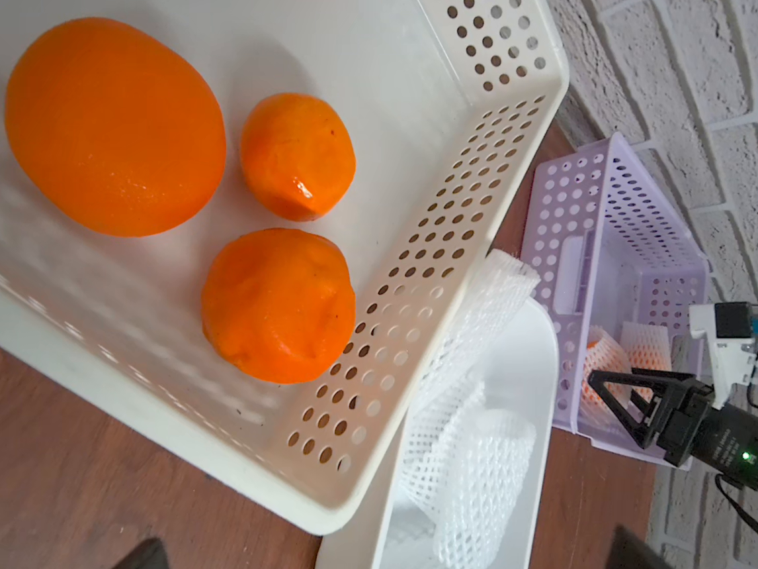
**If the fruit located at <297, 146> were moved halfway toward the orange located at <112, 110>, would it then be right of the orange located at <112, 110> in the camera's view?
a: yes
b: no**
a

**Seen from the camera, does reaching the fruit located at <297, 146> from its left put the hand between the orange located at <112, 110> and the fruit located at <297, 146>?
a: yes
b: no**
a

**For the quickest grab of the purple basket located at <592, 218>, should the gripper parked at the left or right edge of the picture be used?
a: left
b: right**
b

